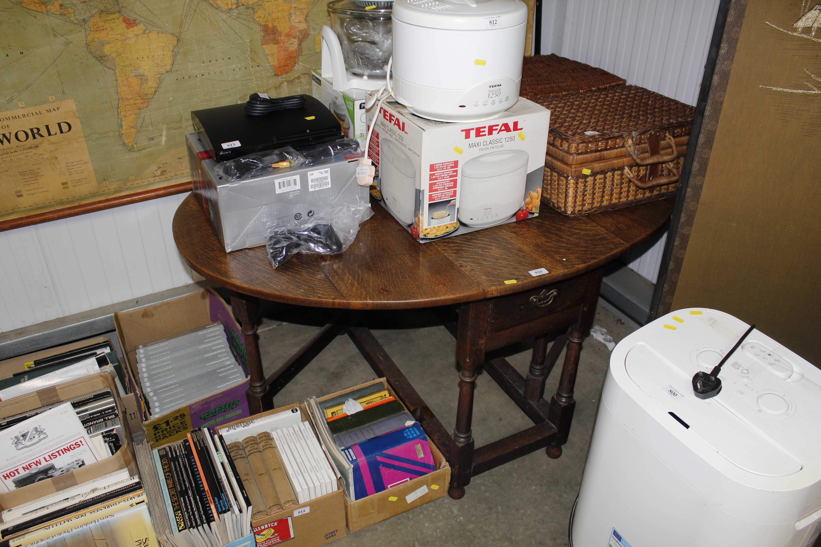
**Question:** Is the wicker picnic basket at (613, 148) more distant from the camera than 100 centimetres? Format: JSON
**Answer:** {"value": true}

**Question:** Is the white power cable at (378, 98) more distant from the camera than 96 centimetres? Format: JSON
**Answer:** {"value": true}

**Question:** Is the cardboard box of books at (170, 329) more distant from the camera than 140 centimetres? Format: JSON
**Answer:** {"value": true}

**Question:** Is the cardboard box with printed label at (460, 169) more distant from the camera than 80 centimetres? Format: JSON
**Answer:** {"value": true}

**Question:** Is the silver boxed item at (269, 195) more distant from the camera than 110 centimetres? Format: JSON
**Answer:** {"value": true}

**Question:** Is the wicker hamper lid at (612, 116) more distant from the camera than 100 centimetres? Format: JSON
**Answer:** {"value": true}

